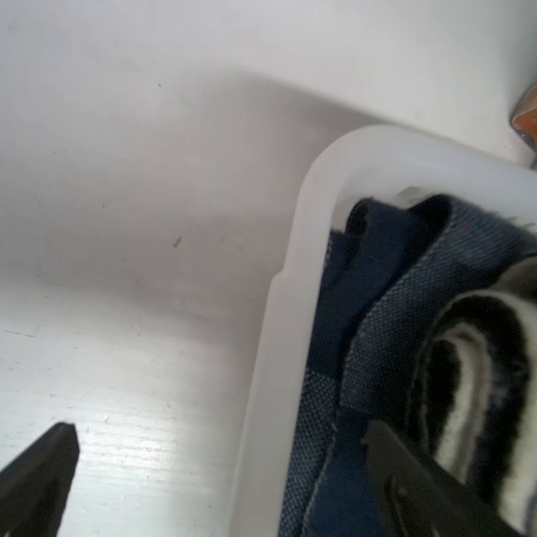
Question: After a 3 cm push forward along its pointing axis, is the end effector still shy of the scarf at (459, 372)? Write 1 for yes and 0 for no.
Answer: 0

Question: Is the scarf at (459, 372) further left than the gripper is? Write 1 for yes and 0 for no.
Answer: 0

